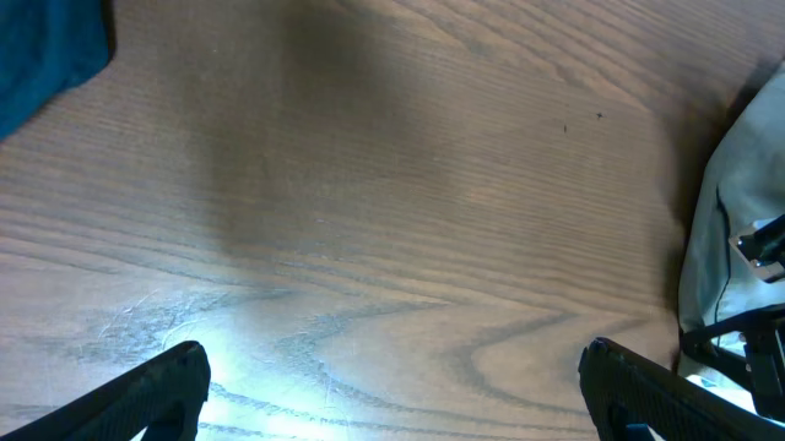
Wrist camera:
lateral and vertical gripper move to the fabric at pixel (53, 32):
Left: 16 cm, up: 7 cm
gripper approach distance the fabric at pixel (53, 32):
13 cm
